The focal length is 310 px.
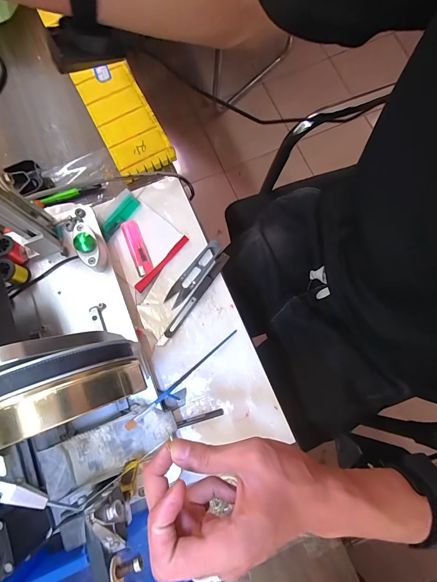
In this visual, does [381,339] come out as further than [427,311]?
Yes

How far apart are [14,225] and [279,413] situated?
36.0 centimetres

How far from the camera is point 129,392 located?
0.23 m

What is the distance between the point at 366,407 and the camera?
1.540 feet

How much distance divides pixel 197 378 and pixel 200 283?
118mm

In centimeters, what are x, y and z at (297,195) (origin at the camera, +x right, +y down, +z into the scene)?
(13.2, -16.1, 51.6)

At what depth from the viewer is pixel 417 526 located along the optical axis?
0.22 m

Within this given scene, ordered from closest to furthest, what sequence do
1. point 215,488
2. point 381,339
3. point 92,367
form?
1. point 92,367
2. point 215,488
3. point 381,339

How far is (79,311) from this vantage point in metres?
0.37

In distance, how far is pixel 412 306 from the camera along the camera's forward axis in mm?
353

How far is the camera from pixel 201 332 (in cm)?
38.7

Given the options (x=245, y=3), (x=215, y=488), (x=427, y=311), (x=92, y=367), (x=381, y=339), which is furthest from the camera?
(x=381, y=339)

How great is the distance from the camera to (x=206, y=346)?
38.3cm

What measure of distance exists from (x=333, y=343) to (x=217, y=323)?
0.671 ft

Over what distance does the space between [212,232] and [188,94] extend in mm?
567

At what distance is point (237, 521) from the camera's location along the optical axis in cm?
18.1

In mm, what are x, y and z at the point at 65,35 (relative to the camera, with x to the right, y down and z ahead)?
(-141, -235, 281)

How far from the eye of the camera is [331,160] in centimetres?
63.6

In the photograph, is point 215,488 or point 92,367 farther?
point 215,488

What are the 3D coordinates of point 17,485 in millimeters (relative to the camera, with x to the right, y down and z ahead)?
(-130, 125, 198)

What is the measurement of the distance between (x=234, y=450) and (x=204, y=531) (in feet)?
0.16

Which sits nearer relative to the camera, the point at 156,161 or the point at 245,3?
the point at 245,3

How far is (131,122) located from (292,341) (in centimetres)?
40.5
